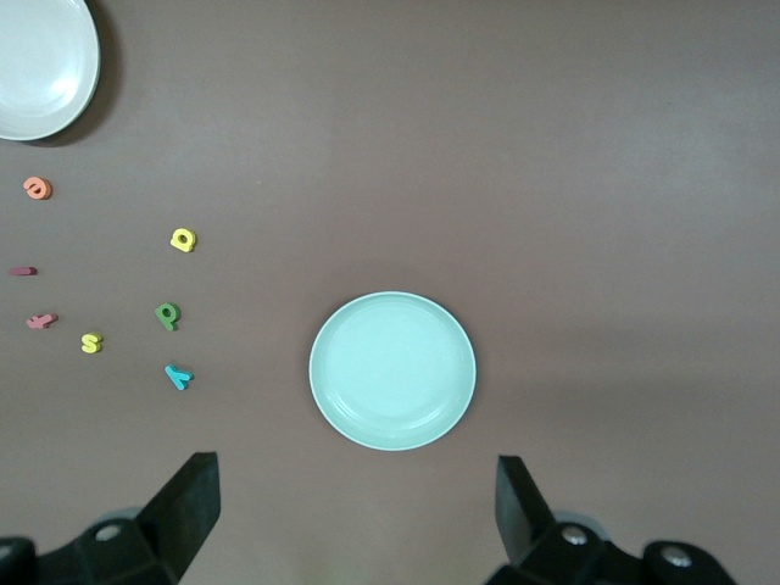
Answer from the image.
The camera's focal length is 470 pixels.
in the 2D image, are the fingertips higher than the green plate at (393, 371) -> No.
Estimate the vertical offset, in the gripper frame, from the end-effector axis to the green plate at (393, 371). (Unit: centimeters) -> The up/down offset of the green plate at (393, 371) from the tool axis, in the end effector's frame, is 8.3 centimetres down.
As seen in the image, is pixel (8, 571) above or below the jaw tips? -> In the image, pixel (8, 571) is below the jaw tips.
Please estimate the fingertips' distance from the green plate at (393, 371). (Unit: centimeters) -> Measured from the fingertips, the green plate at (393, 371) is 42.2 centimetres away.
